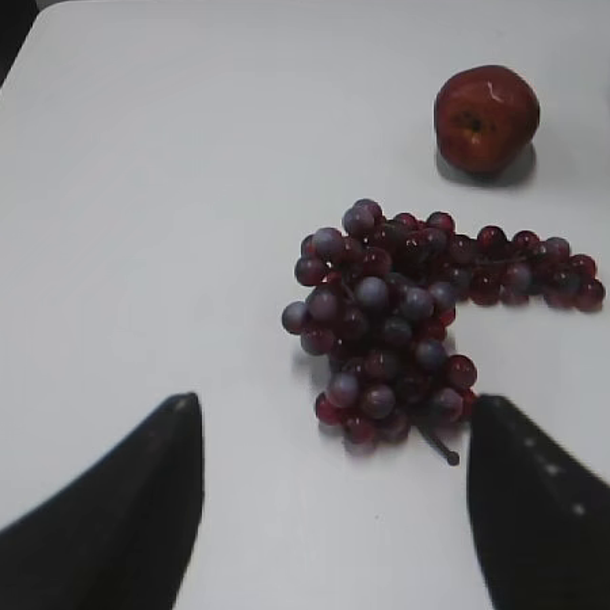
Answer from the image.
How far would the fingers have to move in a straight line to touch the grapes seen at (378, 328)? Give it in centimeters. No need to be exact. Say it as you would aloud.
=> twenty-two centimetres
